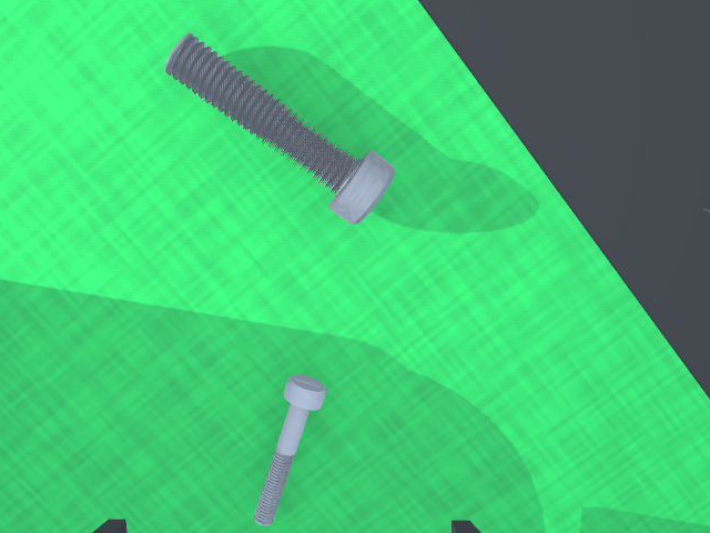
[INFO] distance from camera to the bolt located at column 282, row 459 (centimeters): 17.3
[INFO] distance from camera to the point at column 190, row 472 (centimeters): 18.0
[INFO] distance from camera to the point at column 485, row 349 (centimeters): 18.0
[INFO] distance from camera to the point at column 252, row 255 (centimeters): 17.0
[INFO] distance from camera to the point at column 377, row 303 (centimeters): 17.5
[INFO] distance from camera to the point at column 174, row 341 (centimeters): 17.2
